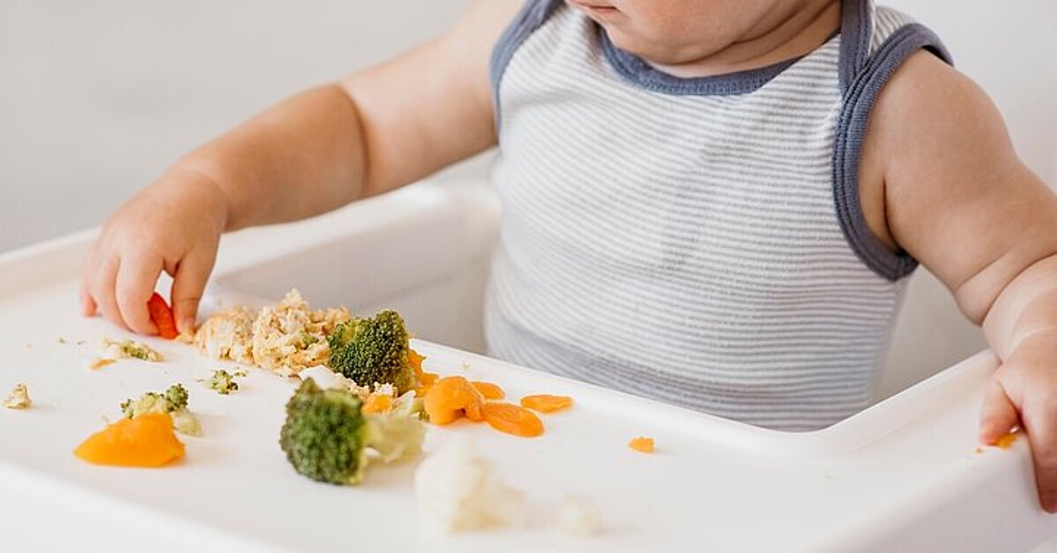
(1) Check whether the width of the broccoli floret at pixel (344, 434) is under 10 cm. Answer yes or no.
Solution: yes
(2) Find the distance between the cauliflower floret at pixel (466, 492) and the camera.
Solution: roughly 100.3 cm
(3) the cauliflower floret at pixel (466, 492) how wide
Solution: roughly 3.4 cm
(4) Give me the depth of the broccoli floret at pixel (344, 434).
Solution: roughly 103.9 cm
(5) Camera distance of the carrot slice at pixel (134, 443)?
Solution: roughly 106.6 cm
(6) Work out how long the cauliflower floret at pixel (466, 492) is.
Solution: roughly 4.8 cm
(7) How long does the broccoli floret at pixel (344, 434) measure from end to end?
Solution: roughly 5.9 cm
